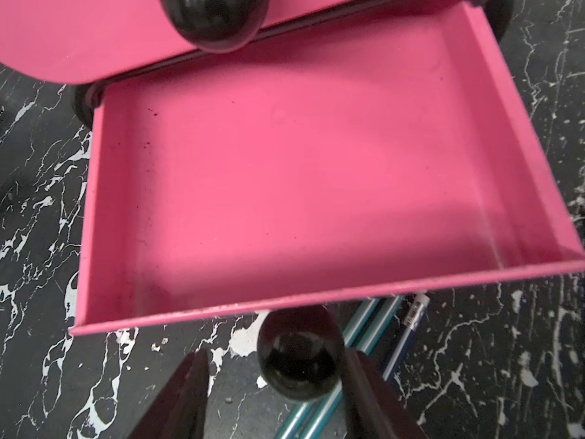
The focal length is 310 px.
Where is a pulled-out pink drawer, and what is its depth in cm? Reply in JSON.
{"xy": [327, 164], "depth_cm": 13.7}
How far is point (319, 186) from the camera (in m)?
0.136
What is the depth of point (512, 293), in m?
0.166
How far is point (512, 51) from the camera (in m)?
0.222
